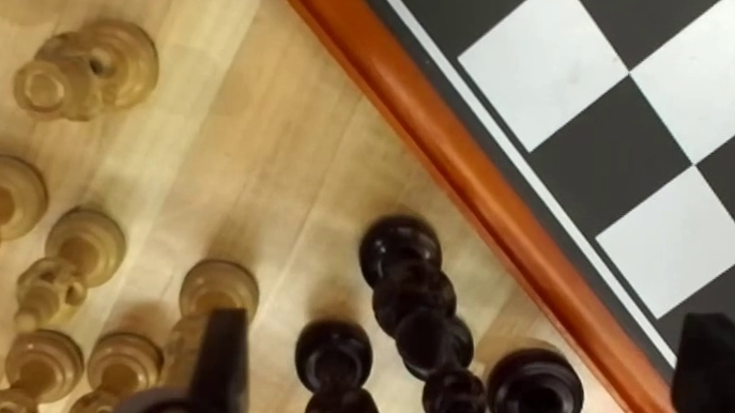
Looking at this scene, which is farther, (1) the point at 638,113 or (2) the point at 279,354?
(2) the point at 279,354

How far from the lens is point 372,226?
0.29m

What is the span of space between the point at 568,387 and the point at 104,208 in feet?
0.61

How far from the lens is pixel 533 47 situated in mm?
258

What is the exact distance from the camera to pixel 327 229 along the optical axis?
0.29m

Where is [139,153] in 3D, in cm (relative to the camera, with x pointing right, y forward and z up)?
(-8.2, 27.8, 1.9)

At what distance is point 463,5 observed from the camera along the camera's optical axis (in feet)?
0.83

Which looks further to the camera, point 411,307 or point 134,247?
point 134,247

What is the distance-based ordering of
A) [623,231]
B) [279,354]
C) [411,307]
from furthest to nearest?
[279,354], [623,231], [411,307]

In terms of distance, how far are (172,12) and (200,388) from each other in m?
0.18

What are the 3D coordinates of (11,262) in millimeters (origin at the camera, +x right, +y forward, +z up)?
(-134, 286, -21)

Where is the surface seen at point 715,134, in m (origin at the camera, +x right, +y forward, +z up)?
(0.115, 0.270, 0.024)

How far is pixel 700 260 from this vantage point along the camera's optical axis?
0.28 m

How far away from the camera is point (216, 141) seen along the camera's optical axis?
0.28 m

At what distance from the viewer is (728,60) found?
26.3 centimetres

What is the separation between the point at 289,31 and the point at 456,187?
0.257ft

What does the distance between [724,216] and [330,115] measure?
140mm

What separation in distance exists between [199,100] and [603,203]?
14.4cm

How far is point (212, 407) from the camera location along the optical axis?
0.12 metres

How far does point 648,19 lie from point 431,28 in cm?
6.9

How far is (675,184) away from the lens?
274 mm

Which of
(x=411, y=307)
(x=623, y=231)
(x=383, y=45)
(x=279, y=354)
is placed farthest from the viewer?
(x=279, y=354)
